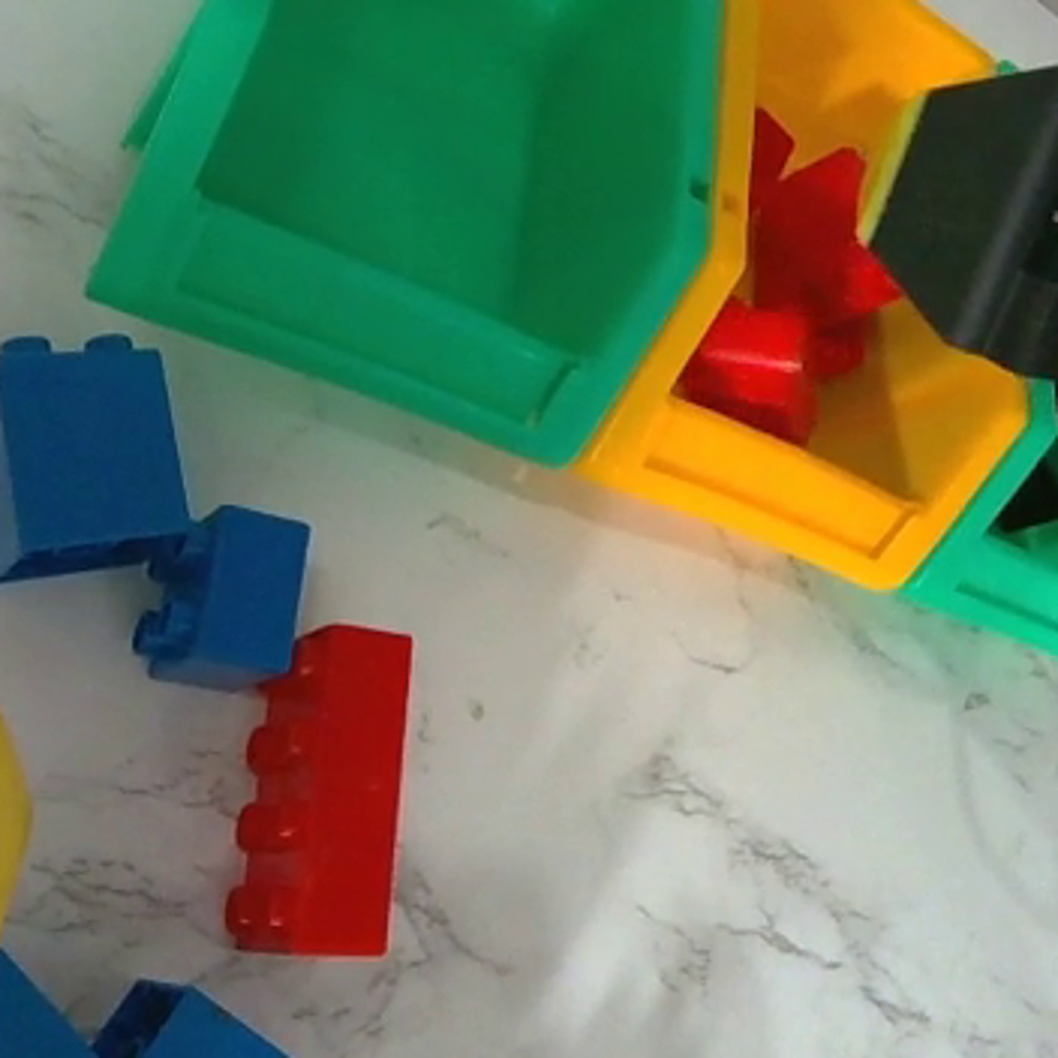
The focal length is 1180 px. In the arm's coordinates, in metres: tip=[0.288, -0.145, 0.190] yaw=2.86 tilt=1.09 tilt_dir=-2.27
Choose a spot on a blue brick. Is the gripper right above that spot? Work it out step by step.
Blue brick: pixel (73, 437)
Spot straight below the gripper: (37, 858)
Gap right in the image ≈ -0.016 m (measured parallel to the ground, though from here the point appears right of the landing spot)
Gap up in the image ≈ 0.073 m
Image right, in the arm's axes = (cos(yaw), sin(yaw)) = (cos(2.86), sin(2.86)) = (-0.961, 0.278)
Image up, in the arm's axes = (-sin(yaw), cos(yaw)) = (-0.278, -0.961)
Move = gap right × image right + gap up × image up = -0.016 × (-0.961, 0.278) + 0.073 × (-0.278, -0.961) = (-0.005, -0.075) m
New position = tip + move = (0.288, -0.145) + (-0.005, -0.075) = (0.283, -0.220) m
Distance to move = √((-0.005)² + (-0.075)²) = 0.075 m
Lined up (within 0.02 m)? 0.075 ≥ 0.02, so no
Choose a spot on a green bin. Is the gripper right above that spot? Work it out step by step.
Green bin: pixel (419, 190)
Spot straight below the gripper: (37, 858)
Gap right in the image ≈ 0.065 m
Gap up in the image ≈ 0.180 m
Image right, in the arm's axes = (cos(yaw), sin(yaw)) = (cos(2.86), sin(2.86)) = (-0.961, 0.278)
Image up, in the arm's axes = (-sin(yaw), cos(yaw)) = (-0.278, -0.961)
Move = gap right × image right + gap up × image up = 0.065 × (-0.961, 0.278) + 0.180 × (-0.278, -0.961) = (-0.113, -0.155) m
New position = tip + move = (0.288, -0.145) + (-0.113, -0.155) = (0.175, -0.300) m
Distance to move = √((-0.113)² + (-0.155)²) = 0.192 m
Lined up (within 0.02 m)? 0.192 ≥ 0.02, so no
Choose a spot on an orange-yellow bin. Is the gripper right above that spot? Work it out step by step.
Orange-yellow bin: pixel (828, 46)
Spot straight below the gripper: (37, 858)
Gap right in the image ≈ 0.181 m
Gap up in the image ≈ 0.259 m
Image right, in the arm's axes = (cos(yaw), sin(yaw)) = (cos(2.86), sin(2.86)) = (-0.961, 0.278)
Image up, in the arm's axes = (-sin(yaw), cos(yaw)) = (-0.278, -0.961)
Move = gap right × image right + gap up × image up = 0.181 × (-0.961, 0.278) + 0.259 × (-0.278, -0.961) = (-0.246, -0.199) m
New position = tip + move = (0.288, -0.145) + (-0.246, -0.199) = (0.042, -0.344) m
Distance to move = √((-0.246)² + (-0.199)²) = 0.316 m
Lined up (within 0.02 m)? 0.316 ≥ 0.02, so no
